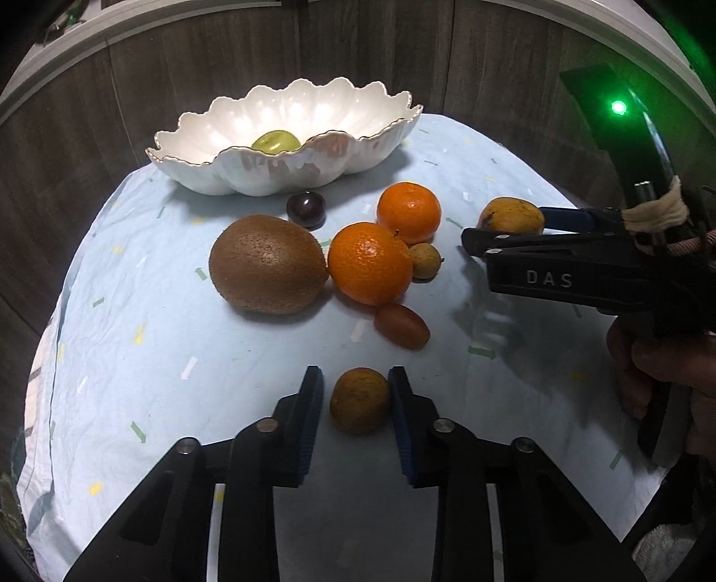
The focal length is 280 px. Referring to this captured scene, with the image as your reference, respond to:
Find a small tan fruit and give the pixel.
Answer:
(423, 261)

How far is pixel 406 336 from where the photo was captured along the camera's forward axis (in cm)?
13.2

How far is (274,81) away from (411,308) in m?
0.656

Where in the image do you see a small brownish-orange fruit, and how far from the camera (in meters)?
(360, 401), 0.100 meters

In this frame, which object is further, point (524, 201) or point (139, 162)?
point (139, 162)

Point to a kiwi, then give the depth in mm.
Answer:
(267, 263), 117 mm

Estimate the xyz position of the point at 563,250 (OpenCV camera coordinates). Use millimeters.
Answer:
(88, -23, 90)

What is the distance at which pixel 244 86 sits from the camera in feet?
1.386

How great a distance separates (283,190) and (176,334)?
134 millimetres

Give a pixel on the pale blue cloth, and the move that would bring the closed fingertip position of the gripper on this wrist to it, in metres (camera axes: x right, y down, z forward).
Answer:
(148,340), offset (-0.128, -0.013, 0.005)

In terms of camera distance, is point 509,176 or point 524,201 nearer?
point 524,201

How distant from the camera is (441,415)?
0.381 ft

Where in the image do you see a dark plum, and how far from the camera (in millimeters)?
[305,208], 184 millimeters

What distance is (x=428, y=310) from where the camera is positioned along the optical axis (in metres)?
0.152

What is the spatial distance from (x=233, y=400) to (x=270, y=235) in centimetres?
8.1

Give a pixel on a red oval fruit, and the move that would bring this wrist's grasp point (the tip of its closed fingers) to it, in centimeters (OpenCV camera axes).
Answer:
(402,327), offset (2.3, -2.4, 0.2)

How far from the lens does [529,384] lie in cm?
12.2

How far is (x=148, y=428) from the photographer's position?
0.104 m

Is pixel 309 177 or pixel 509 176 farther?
pixel 509 176

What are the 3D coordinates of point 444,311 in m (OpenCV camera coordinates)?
(0.051, 0.004, 0.151)

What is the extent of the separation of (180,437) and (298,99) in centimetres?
41.1

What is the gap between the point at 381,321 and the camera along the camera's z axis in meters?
0.137

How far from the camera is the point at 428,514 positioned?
0.089 m
